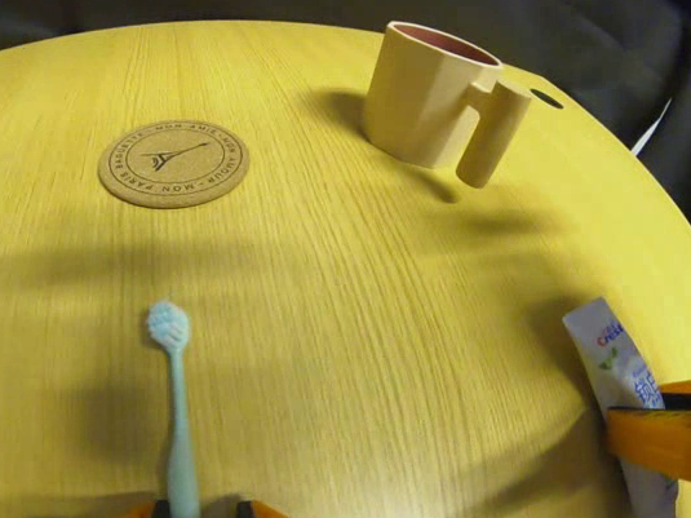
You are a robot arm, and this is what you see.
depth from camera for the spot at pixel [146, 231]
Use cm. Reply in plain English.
The distance between the lens and the spot at pixel [146, 231] is 18.4 centimeters.
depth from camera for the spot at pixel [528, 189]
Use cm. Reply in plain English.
The distance between the lens and the spot at pixel [528, 189] is 30.5 centimeters.
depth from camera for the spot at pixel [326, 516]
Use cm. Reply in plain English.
The distance between the lens and the spot at pixel [326, 516] is 12.7 centimeters.
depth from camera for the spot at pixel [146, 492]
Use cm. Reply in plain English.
The distance between the lens and the spot at pixel [146, 492] is 11.1 centimeters.
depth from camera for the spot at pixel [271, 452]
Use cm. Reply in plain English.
The distance between the lens and the spot at pixel [271, 452] is 13.6 centimeters.
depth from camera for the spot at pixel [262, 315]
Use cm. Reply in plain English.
The distance between the lens and the spot at pixel [262, 315] is 17.3 centimeters.
